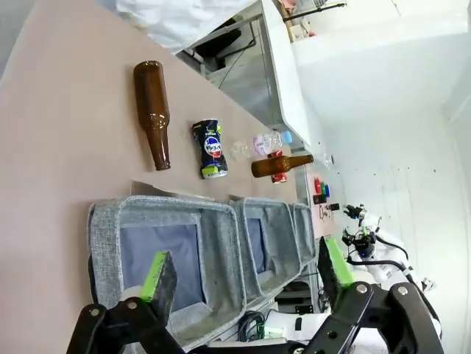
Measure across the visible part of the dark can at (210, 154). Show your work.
Real size ≈ 12.3 cm
Opposite edges: (204, 120), (215, 177)
Size in pixels = √((215 - 204)² + (177 - 120)²) = 58 px
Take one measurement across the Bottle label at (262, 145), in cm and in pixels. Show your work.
Real size ≈ 5.6 cm
Opposite edges: (260, 134), (264, 155)
Size in pixels = √((264 - 260)² + (155 - 134)²) = 21 px
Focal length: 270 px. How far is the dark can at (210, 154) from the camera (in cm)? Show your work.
Depth = focal length · real size / size in pixels = 270 · 12.3 / 58 = 57.3 cm
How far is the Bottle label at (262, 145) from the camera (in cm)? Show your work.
Depth = focal length · real size / size in pixels = 270 · 5.6 / 21 = 72.0 cm
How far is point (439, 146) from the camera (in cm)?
274.1
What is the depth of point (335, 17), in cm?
263.0
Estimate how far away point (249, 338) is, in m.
0.864
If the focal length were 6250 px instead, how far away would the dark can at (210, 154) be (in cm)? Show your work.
Depth = focal length · real size / size in pixels = 6250 · 12.3 / 58 = 1325.4 cm
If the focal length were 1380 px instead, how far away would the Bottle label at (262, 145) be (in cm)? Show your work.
Depth = focal length · real size / size in pixels = 1380 · 5.6 / 21 = 368.0 cm
